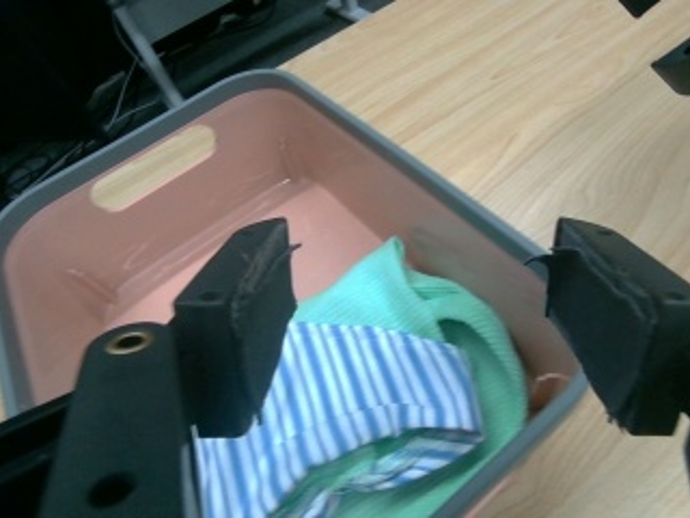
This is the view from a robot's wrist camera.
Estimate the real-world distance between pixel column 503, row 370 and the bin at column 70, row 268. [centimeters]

Straight line: 25.6 centimeters.

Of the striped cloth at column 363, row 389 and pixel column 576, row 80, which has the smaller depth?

It's the striped cloth at column 363, row 389.

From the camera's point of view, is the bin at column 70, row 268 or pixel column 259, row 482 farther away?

The bin at column 70, row 268 is further.

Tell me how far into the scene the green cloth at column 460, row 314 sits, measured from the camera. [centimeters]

I'd estimate 22.3 centimeters.

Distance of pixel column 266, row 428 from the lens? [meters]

Roughly 0.216 meters from the viewpoint.

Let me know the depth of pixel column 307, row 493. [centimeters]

19.5 centimeters from the camera.

